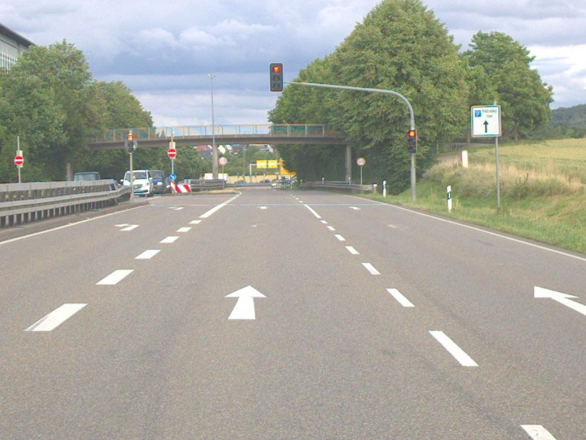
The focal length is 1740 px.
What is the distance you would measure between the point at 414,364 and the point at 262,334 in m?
2.54

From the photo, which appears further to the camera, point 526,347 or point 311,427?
point 526,347

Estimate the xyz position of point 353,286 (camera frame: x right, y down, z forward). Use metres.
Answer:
(0.76, 0.84, 22.10)

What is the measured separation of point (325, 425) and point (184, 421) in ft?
2.74

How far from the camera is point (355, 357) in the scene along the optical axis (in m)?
13.9

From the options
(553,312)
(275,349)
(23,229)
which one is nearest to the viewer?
(275,349)

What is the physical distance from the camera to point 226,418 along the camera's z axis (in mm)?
10464

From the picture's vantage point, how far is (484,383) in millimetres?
12306

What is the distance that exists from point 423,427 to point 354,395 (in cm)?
150

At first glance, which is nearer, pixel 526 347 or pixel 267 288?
pixel 526 347

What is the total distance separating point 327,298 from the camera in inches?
792

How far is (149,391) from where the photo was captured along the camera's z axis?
11628 mm

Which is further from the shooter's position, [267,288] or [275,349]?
[267,288]

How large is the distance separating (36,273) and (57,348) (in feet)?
33.8

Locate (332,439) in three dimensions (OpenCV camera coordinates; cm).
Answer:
(22, 121, 976)

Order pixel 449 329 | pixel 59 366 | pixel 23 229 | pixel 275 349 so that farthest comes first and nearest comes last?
pixel 23 229 → pixel 449 329 → pixel 275 349 → pixel 59 366

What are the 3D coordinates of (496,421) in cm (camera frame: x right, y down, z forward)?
(122, 120, 1044)

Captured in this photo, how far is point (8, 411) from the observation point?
34.9 feet

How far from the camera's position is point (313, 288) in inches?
849

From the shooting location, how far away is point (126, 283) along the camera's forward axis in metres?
22.4

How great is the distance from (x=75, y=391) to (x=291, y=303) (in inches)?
307

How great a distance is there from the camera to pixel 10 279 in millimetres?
23374

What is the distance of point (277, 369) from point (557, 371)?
6.81 feet
